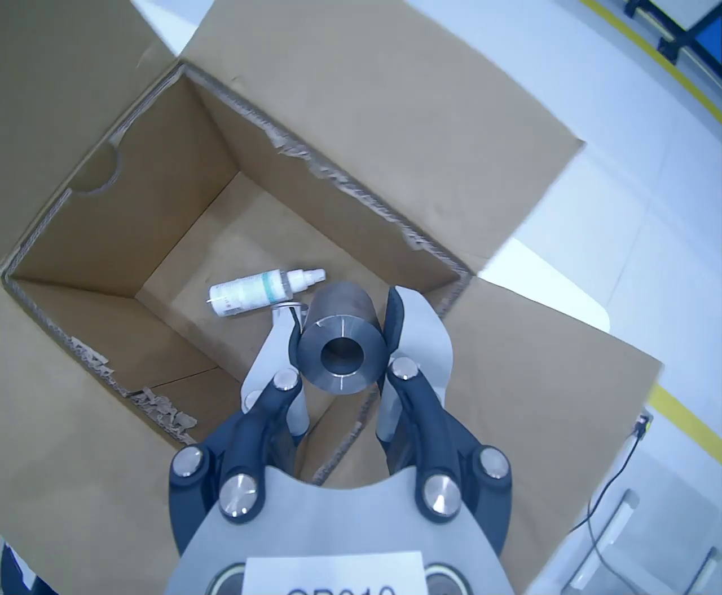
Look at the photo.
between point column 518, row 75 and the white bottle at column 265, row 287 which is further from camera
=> Farther: point column 518, row 75
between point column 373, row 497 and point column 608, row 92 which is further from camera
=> Farther: point column 608, row 92
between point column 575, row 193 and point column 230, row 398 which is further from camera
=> Farther: point column 575, row 193
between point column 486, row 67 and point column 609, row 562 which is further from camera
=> Farther: point column 609, row 562
